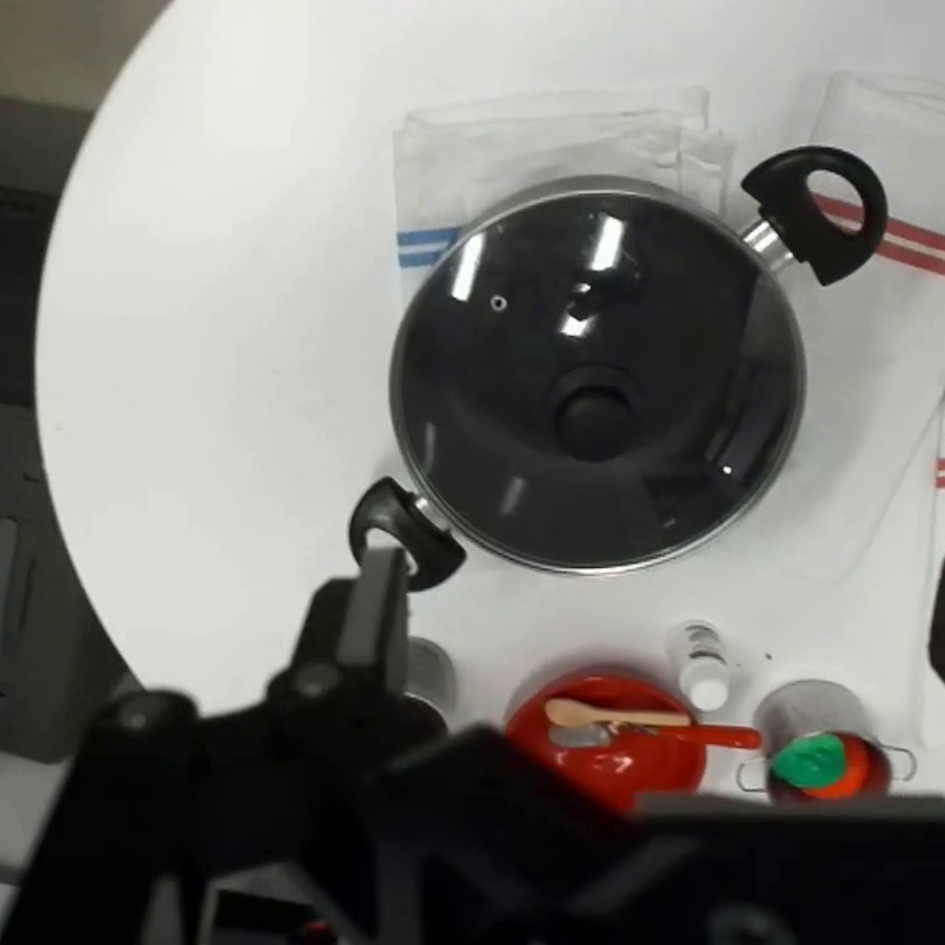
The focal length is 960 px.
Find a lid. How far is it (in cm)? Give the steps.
Pixel: (498, 394)
Endpoints: (482, 545), (712, 219)
Size in pixels = √((712 - 482)² + (545 - 219)²) = 399 px
Actual size ≈ 24.6 cm
Distance from the camera = focal length × actual size / size in pixels = 960 × 24.6 / 399 = 59.2 cm
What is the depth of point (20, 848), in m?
1.312
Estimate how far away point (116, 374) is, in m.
0.736
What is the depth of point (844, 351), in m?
0.676
